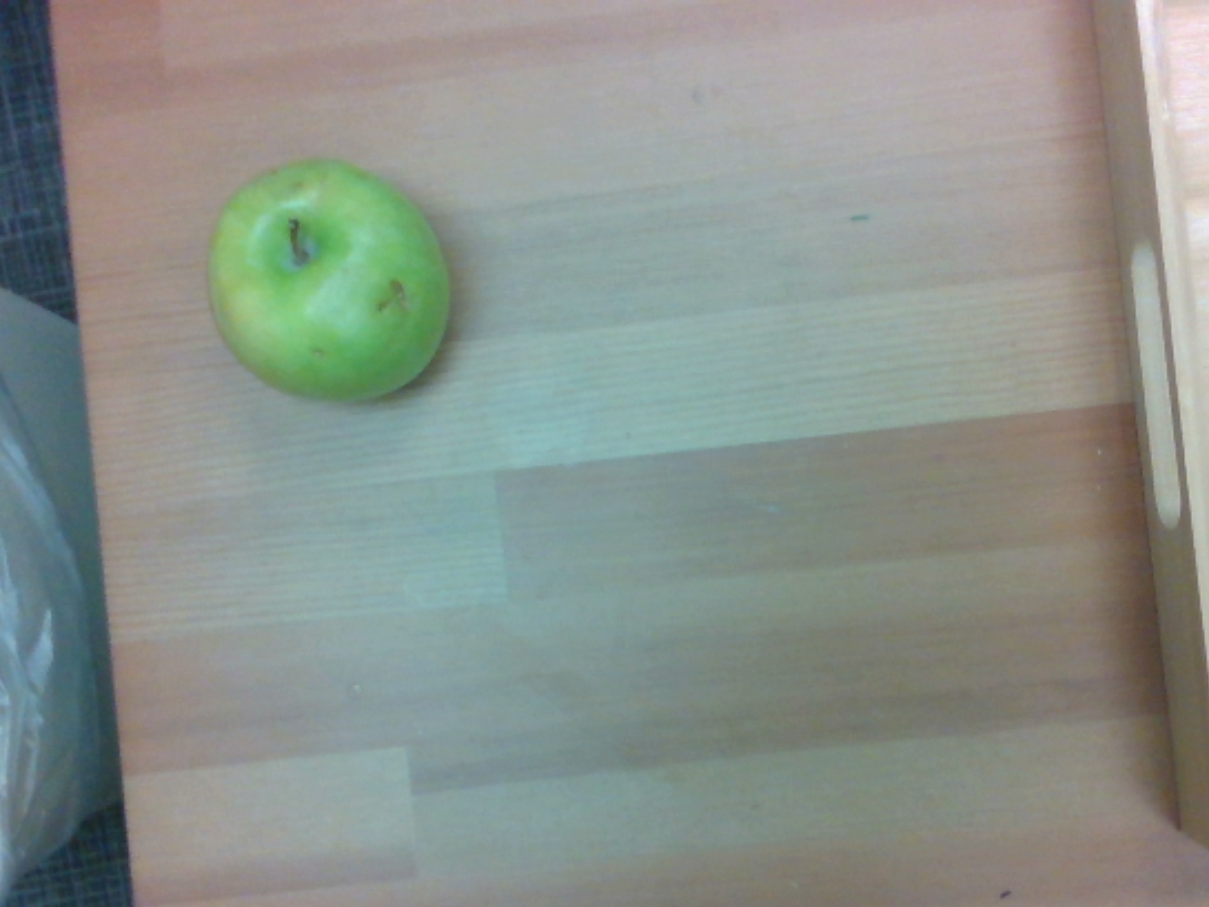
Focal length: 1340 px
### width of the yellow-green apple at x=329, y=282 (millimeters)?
Edge to edge, the yellow-green apple at x=329, y=282 spans 70 mm.

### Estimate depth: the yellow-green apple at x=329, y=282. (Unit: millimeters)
Along the camera's viewing axis, the yellow-green apple at x=329, y=282 is 387 mm out.

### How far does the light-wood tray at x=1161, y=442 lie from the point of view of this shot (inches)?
In camera coordinates, the light-wood tray at x=1161, y=442 has a depth of 16.4 in.

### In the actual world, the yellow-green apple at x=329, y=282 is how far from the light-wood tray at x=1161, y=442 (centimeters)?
Straight-line distance, the yellow-green apple at x=329, y=282 to the light-wood tray at x=1161, y=442: 25.5 cm.

